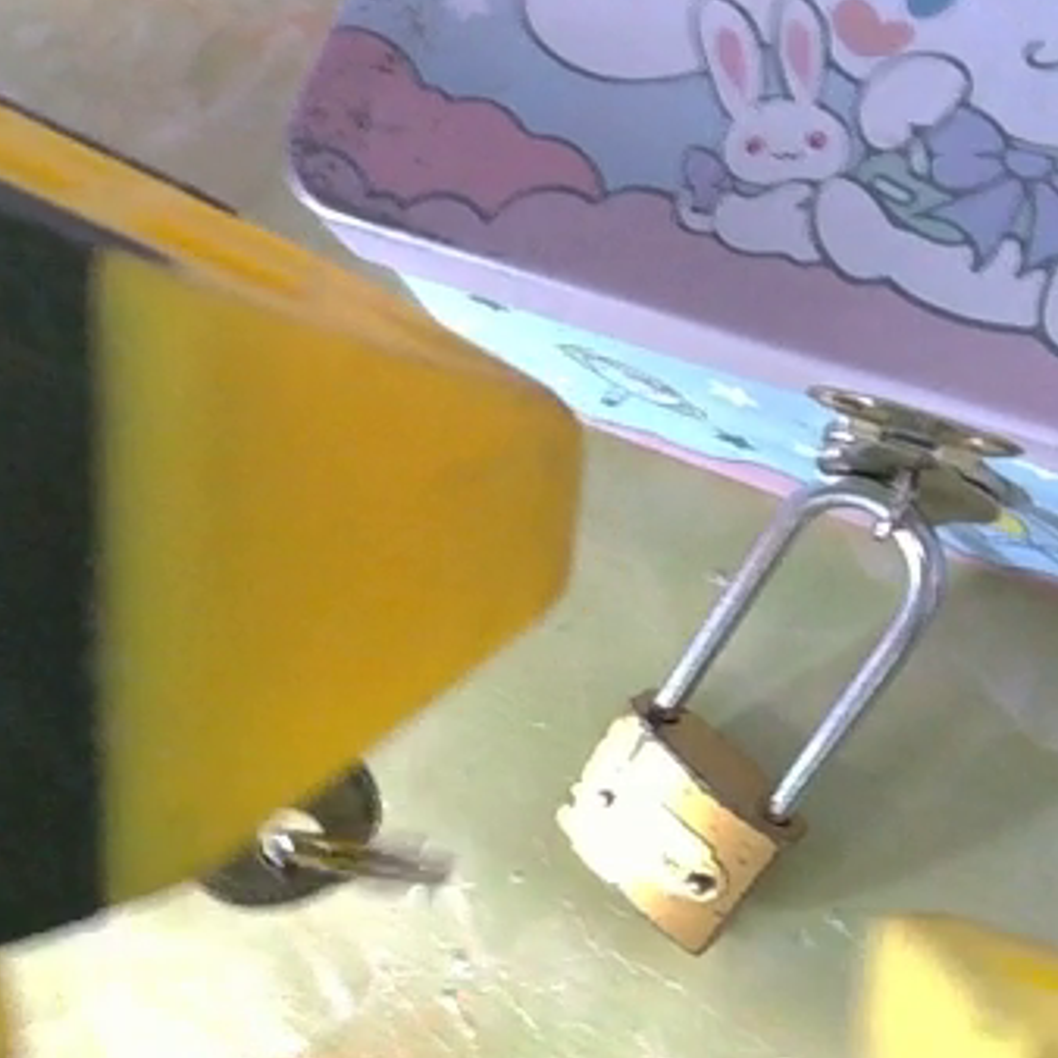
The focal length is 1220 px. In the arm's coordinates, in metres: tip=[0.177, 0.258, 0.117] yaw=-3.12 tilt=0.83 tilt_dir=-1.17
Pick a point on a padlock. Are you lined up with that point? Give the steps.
Padlock: pixel (674, 831)
Going straight down, the gripper lands at: (680, 948)
Gap right in the picture: about 0.001 m
Gap up in the picture: about 0.017 m
Picture right, in the arm's axes = (cos(yaw), sin(yaw)) = (cos(-3.12), sin(-3.12)) = (-1.000, -0.022)
Picture up, in the arm's axes = (-sin(yaw), cos(yaw)) = (0.022, -1.000)
Move = gap right * picture right + gap up * picture up = 0.001 * (-1.000, -0.022) + 0.017 * (0.022, -1.000) = (-0.001, -0.017) m
New position = tip + move = (0.177, 0.258) + (-0.001, -0.017) = (0.176, 0.241) m
Distance to move = sqrt((-0.001)^2 + (-0.017)^2) = 0.017 m
Lined up (within 0.02 m)? 0.017 < 0.02, so yes
